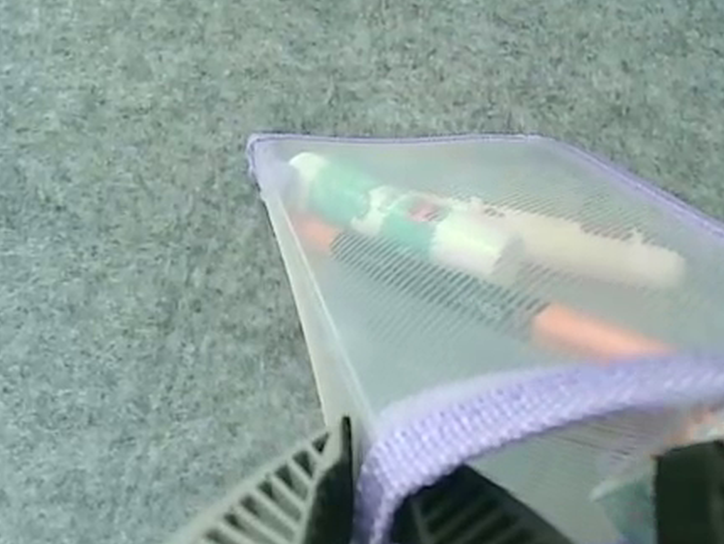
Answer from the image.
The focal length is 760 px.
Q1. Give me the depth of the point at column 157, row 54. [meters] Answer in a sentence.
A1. The distance between the lens and the point at column 157, row 54 is 0.311 m.

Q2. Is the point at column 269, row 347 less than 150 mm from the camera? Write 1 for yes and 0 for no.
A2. 0

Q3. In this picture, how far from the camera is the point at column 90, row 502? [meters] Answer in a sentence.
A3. The camera sees the point at column 90, row 502 at a depth of 0.261 m.

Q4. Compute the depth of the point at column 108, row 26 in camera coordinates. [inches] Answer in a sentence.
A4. In camera coordinates, the point at column 108, row 26 has a depth of 12.3 in.

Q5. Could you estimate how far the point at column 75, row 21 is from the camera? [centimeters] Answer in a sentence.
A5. From where the picture was taken, the point at column 75, row 21 is about 31.2 cm away.

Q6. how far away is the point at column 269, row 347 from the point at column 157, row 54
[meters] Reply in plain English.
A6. Straight-line distance, the point at column 157, row 54 to the point at column 269, row 347: 0.124 m.

